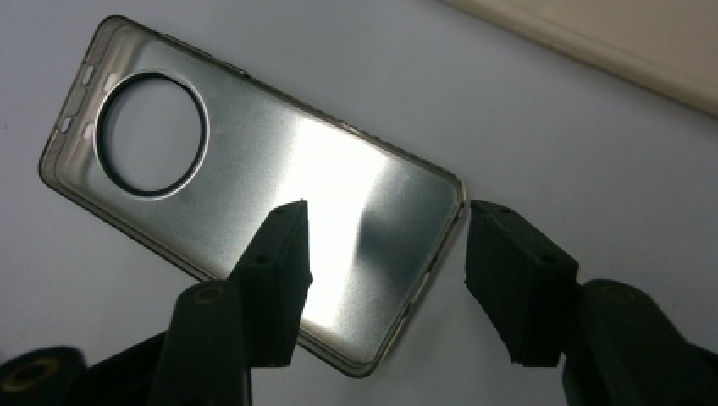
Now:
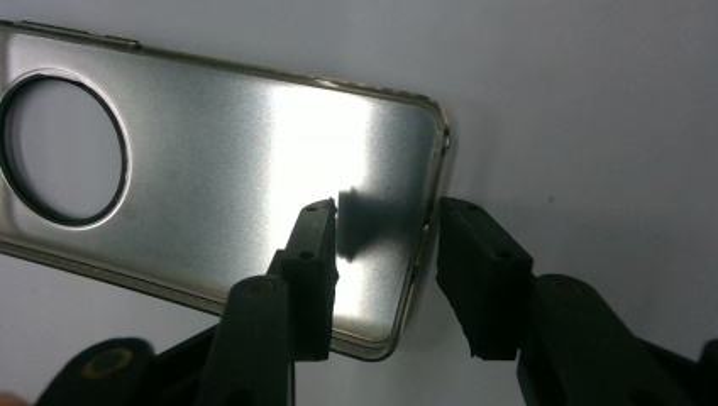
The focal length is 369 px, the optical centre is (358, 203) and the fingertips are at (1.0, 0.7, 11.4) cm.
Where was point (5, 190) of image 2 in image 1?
[90, 151]
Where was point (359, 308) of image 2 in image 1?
[351, 331]
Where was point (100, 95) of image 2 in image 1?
[200, 102]
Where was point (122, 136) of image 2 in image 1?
[205, 136]
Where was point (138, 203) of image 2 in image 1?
[196, 191]
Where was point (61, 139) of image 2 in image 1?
[153, 125]
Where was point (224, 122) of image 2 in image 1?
[282, 146]
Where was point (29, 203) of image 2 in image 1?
[105, 166]
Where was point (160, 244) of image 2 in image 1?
[201, 229]
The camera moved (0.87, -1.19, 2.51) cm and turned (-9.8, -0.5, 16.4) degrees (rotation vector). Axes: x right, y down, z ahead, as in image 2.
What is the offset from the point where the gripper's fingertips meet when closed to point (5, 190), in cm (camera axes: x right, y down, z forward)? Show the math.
In image 1: (90, 151)
Lens distortion: small
With the camera's turn undone = (90, 151) rotated by (9.8, 0.5, -16.4) degrees = (76, 166)
Disparity in x = 76 − 5 = 71 px
Pixels from centre = 76 − 358 = -282 px
Depth = (focal length × move right − pixels from centre × move ahead) / disparity = (369 × 0.87 − (-282) × 2.51) / 71 = (321.03 − (-707.82)) / 71 = 1028.85 / 71 = 14.5 cm
Right of the camera = (x − centre x) × depth / focal length = (5 − 358) × 14.5 / 369 = -13.9 cm
Down from the camera = (y − centre y) × depth / focal length = (190 − 203) × 14.5 / 369 = -0.5 cm
From the fingertips = (right, down, depth) − fingertips = (-13.9, -0.5, 14.5) − (1.0, 0.7, 11.4) = (-14.9, -1.2, 3.1) cm
Between the fingers? no
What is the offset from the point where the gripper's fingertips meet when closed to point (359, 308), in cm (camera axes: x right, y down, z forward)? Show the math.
In image 1: (351, 331)
Lens distortion: small
With the camera's turn undone = (351, 331) rotated by (9.8, 0.5, -16.4) degrees = (381, 261)
Disparity in y = 261 − 308 = -47 px
Pixels from centre = 261 − 203 = 58 px
Depth = (focal length × move down − pixels from centre × move ahead) / disparity = (369 × (-1.19) − 58 × 2.51) / (-47) = (-439.11 − 145.58) / (-47) = -584.69 / (-47) = 12.4 cm
Right of the camera = (x − centre x) × depth / focal length = (359 − 358) × 12.4 / 369 = 0.0 cm
Down from the camera = (y − centre y) × depth / focal length = (308 − 203) × 12.4 / 369 = 3.5 cm
From the fingertips = (right, down, depth) − fingertips = (0.0, 3.5, 12.4) − (1.0, 0.7, 11.4) = (-1.0, 2.8, 1.0) cm
Between the fingers? no
